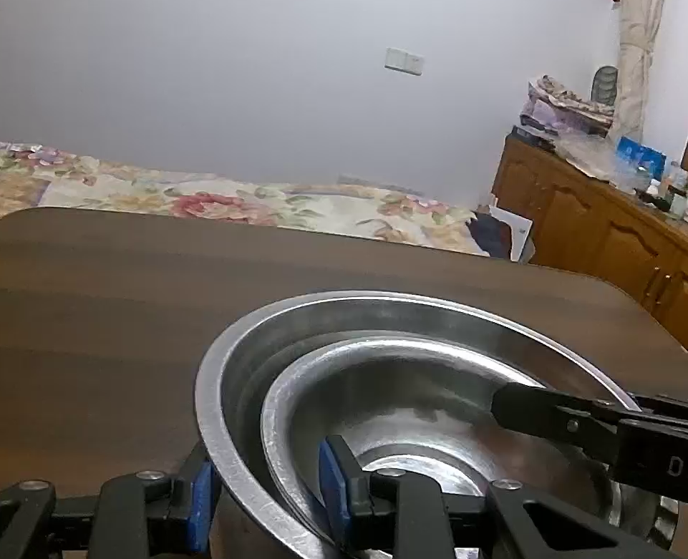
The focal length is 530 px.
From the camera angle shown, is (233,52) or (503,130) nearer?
(233,52)

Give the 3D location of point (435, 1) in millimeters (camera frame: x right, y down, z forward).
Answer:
(429, -1218, 2087)

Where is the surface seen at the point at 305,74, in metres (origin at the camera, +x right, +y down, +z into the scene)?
(-0.143, -0.863, 2.126)

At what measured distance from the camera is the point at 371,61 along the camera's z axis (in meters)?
2.16

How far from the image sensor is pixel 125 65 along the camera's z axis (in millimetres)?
1920

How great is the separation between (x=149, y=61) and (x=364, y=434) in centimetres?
211.9

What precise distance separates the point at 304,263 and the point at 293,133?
1.90m

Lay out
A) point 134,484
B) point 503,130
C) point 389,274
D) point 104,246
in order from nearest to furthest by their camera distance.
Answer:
point 134,484 < point 104,246 < point 389,274 < point 503,130

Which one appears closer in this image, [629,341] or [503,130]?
[629,341]

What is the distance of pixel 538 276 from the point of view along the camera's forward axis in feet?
1.85

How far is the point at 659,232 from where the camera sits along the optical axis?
1512 millimetres

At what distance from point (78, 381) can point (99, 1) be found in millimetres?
2084

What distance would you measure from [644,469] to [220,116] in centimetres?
219.6

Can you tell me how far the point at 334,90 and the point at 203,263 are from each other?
76.88 inches

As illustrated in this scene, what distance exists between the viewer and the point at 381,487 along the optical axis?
0.339 ft

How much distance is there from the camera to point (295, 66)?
2.10m

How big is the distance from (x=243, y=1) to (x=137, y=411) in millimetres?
2075

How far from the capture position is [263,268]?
1.374ft

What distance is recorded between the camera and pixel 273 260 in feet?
1.44

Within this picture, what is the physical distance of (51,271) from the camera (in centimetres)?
34.2

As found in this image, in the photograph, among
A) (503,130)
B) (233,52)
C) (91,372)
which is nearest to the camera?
(91,372)

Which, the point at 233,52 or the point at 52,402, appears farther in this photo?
the point at 233,52

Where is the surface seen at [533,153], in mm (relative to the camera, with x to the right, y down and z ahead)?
(853, -568, 2235)
